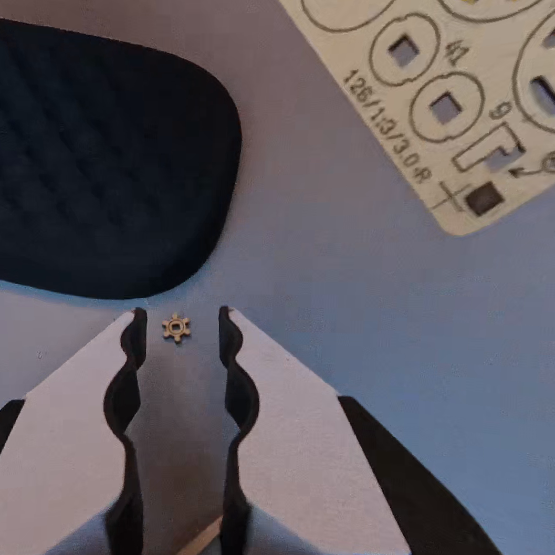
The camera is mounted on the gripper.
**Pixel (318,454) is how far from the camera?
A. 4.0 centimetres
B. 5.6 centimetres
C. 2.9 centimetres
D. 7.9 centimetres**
D. 7.9 centimetres

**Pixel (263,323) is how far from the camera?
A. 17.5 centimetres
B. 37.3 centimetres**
A. 17.5 centimetres

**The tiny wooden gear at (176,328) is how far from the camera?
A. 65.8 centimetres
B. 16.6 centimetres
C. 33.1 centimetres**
B. 16.6 centimetres

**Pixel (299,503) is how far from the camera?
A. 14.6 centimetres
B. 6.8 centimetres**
B. 6.8 centimetres

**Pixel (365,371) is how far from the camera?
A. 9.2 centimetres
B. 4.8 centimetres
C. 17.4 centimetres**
C. 17.4 centimetres

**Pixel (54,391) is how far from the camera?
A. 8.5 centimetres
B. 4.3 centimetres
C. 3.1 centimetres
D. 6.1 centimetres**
A. 8.5 centimetres

